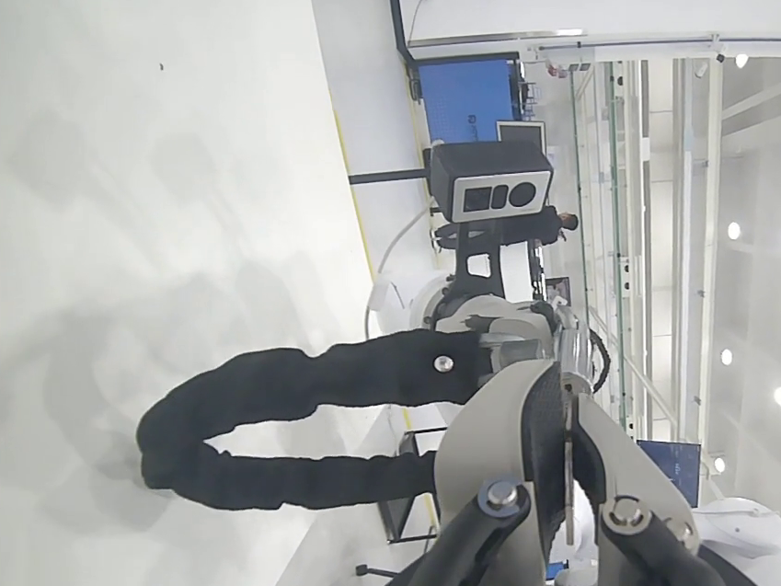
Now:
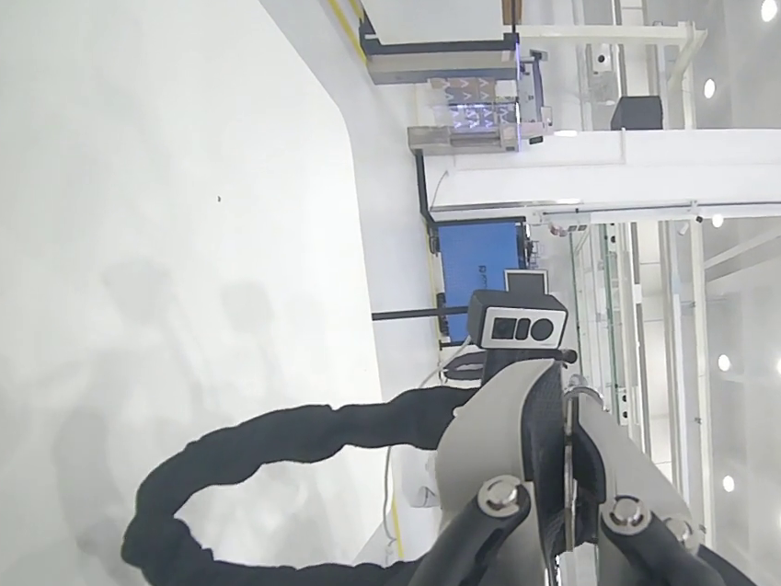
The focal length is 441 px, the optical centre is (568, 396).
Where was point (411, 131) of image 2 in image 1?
out of view
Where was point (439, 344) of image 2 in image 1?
[429, 209]
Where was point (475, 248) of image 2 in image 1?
[462, 93]
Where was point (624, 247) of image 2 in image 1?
[632, 92]
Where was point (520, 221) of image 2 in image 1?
[513, 58]
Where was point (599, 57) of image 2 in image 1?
out of view
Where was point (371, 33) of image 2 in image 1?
out of view
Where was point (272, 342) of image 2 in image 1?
[248, 230]
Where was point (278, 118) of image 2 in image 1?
out of view
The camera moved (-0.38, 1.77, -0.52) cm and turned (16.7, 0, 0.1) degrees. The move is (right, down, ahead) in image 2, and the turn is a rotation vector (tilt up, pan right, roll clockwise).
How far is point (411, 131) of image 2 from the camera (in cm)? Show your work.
Match in image 1: out of view, so can't triangulate
Depth: about 387.5 cm
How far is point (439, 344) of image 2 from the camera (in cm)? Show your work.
Match in image 1: (429, 209)
Lens distortion: small
Corrected for the turn = (429, 209) rotated by (-16.7, 0, -0.1) degrees = (439, 348)
Disparity in y = 348 - 344 = 4 px, too small to triangulate
Depth: about 459.8 cm
